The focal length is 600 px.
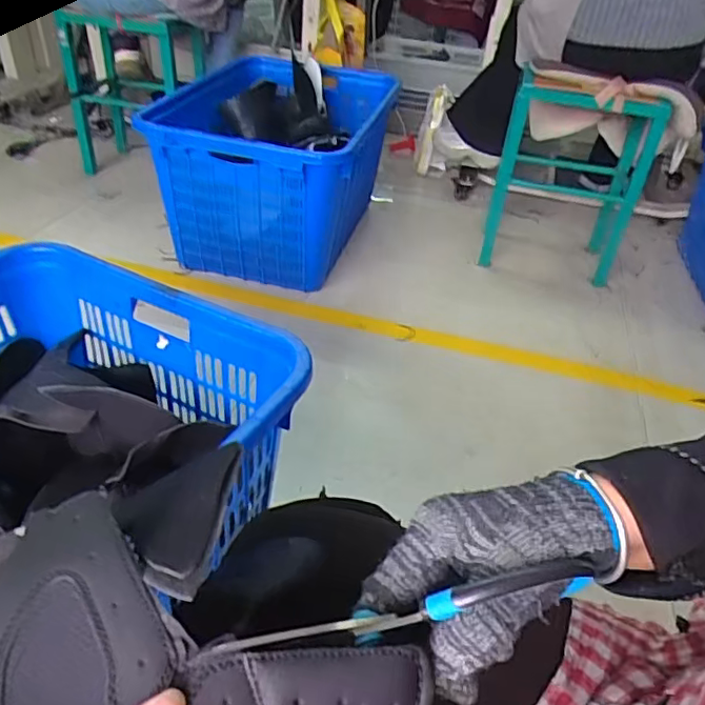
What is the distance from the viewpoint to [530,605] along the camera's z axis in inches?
10.77

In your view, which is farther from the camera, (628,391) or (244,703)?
(628,391)

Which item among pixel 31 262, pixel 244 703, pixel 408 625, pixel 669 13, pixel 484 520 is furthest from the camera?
pixel 669 13

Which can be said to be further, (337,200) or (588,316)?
(588,316)

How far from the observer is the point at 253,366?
0.782m

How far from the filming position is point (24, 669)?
22.3 centimetres

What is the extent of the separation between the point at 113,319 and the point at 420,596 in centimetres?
71.5

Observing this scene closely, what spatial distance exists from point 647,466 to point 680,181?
250.3 cm

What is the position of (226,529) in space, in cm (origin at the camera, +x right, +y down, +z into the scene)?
(-14.9, 21.0, 70.5)

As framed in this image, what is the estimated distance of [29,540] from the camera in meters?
0.262

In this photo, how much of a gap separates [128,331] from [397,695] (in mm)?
725

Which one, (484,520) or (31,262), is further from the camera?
(31,262)

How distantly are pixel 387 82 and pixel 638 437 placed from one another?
1296mm

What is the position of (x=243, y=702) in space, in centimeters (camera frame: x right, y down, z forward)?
(-4.3, 13.7, 23.2)

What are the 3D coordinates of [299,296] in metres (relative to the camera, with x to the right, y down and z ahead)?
(-0.136, -0.144, 1.522)

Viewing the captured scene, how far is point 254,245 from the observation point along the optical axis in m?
1.469

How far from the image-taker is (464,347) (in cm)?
140.0

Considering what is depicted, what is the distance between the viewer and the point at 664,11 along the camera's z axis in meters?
1.327

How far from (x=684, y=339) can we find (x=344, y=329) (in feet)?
2.891

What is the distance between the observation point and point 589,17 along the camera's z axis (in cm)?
137.8

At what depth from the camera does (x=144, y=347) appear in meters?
0.862

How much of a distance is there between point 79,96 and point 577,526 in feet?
6.695

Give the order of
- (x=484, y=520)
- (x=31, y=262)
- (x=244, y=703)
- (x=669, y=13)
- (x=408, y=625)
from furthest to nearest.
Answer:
(x=669, y=13) > (x=31, y=262) > (x=484, y=520) > (x=408, y=625) > (x=244, y=703)
